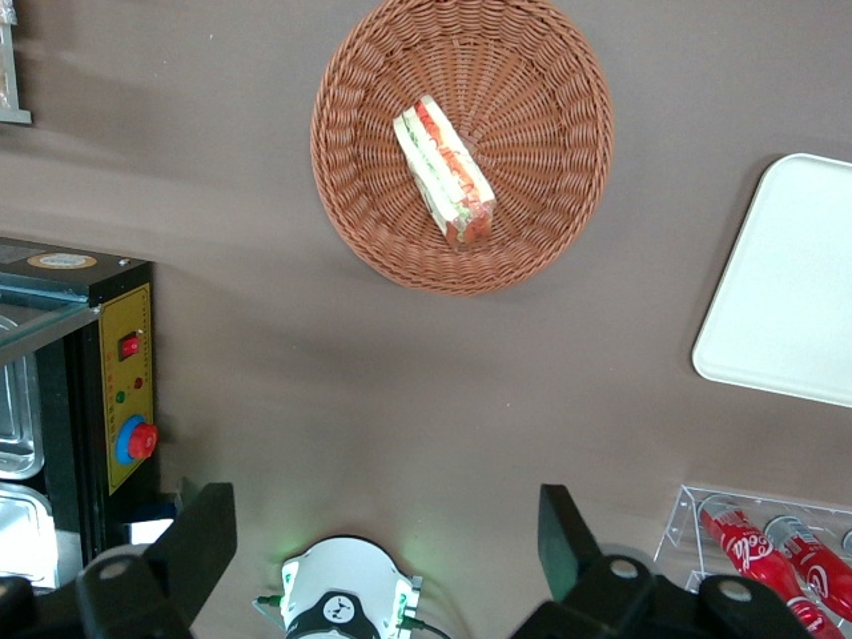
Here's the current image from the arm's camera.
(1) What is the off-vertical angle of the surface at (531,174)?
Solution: About 90 deg
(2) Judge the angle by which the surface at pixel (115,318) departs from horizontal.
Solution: About 88 deg
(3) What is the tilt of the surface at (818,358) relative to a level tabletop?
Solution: About 0 deg
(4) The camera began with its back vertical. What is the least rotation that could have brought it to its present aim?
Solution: About 72 deg
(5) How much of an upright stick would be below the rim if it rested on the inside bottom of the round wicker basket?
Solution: About 47 mm
